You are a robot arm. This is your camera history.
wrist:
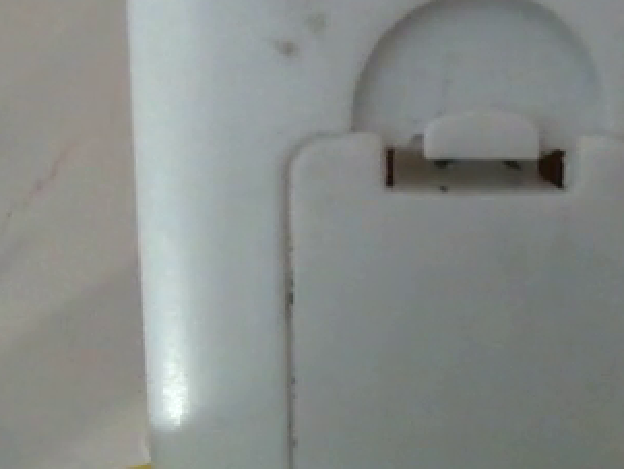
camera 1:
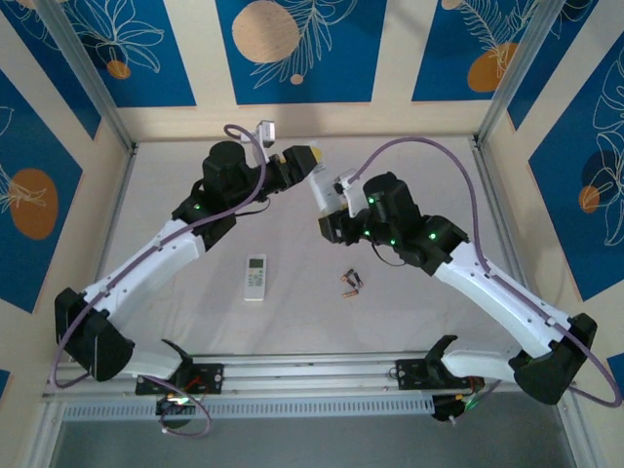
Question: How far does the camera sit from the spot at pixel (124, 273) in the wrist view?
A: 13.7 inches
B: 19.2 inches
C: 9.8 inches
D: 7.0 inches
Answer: B

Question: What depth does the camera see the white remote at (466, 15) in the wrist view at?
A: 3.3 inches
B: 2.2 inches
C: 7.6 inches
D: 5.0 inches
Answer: B

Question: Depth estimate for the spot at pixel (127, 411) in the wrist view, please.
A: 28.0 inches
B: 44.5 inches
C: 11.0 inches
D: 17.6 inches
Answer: D

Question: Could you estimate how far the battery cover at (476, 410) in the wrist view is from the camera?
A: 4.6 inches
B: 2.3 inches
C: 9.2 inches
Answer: B

